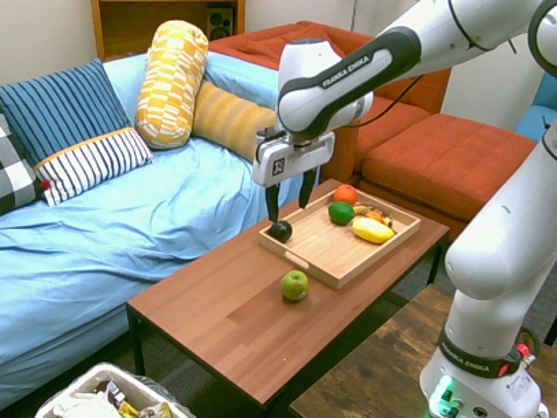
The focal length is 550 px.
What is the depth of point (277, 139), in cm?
100.8
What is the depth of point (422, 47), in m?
0.732
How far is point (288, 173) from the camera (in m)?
1.053
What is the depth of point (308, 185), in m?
1.130
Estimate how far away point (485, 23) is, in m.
0.689
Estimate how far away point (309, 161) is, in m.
1.084
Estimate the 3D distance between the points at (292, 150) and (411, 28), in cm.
34.5
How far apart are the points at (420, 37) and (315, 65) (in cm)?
23.2
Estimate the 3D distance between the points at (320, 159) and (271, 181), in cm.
14.0
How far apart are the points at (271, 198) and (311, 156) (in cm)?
11.3
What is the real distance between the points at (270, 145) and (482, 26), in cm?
41.0
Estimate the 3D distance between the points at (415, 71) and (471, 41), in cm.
7.9
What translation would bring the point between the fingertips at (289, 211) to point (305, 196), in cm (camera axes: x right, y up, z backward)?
3.5, 3.2, -0.4
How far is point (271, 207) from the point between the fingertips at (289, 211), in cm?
5.9
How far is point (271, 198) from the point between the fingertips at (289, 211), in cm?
7.7
